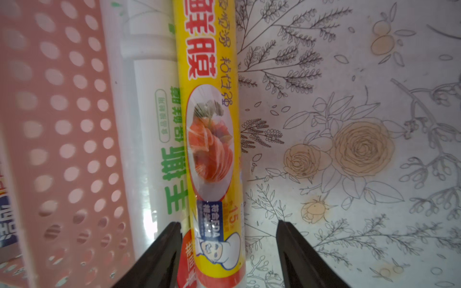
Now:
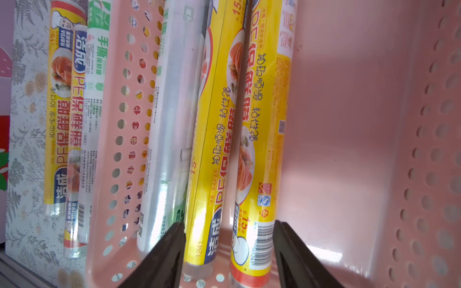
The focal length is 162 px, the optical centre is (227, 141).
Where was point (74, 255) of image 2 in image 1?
out of view
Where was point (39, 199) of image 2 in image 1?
out of view
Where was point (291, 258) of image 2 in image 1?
on the gripper
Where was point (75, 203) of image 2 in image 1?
out of view
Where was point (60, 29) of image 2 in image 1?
out of view
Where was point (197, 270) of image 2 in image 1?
out of view
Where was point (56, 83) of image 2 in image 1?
out of view
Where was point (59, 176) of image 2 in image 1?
out of view
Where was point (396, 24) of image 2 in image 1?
out of view
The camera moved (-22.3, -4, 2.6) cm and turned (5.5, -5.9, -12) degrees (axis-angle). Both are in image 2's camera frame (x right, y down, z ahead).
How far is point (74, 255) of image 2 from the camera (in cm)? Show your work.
Match in image 1: out of view, so can't triangulate
Estimated depth ≈ 23.0 cm
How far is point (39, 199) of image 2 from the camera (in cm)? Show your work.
Match in image 1: out of view, so can't triangulate
Estimated depth ≈ 32.4 cm
